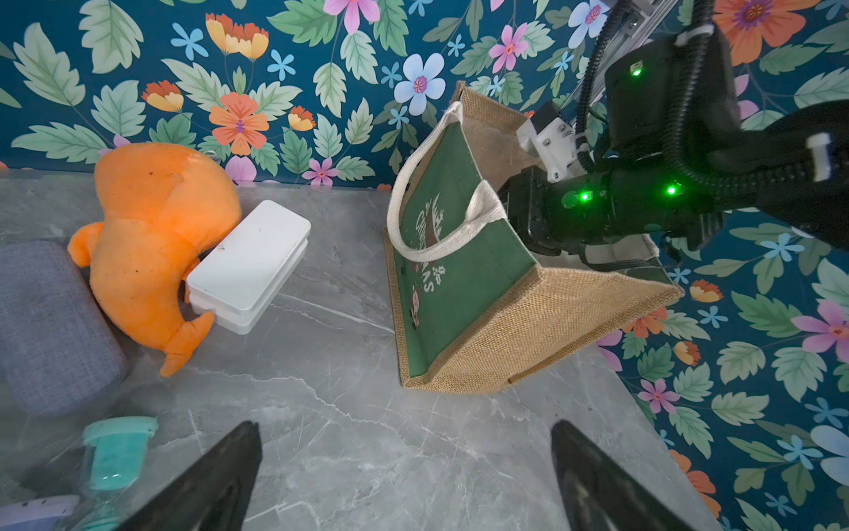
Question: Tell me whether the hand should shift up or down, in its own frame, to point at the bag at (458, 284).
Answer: In gripper coordinates, the vertical direction toward the bag at (458, 284) is down.

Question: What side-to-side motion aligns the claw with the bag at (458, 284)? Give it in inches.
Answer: In the left-right direction, the bag at (458, 284) is displaced from the claw by 2in to the right.

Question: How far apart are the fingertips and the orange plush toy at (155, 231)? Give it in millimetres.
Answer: The Euclidean distance from the gripper fingertips to the orange plush toy at (155, 231) is 313mm.

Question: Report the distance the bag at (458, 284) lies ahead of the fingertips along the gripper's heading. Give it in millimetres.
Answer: To be level with the bag at (458, 284), the gripper must still advance 177mm.

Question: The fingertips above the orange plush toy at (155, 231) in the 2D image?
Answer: No.

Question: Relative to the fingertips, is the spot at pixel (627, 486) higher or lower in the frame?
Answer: In the frame, the spot at pixel (627, 486) appears lower than the fingertips.

